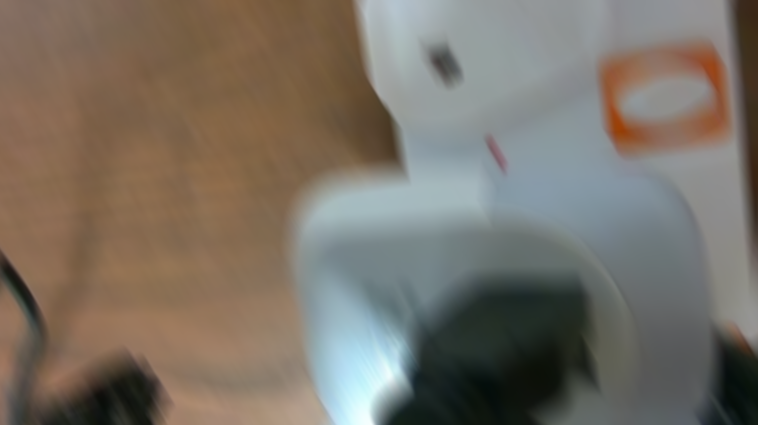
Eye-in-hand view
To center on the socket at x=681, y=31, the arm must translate right.
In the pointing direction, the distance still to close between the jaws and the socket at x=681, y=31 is 2.6 cm.
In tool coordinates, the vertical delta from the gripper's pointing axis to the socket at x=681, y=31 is 6.0 cm up.
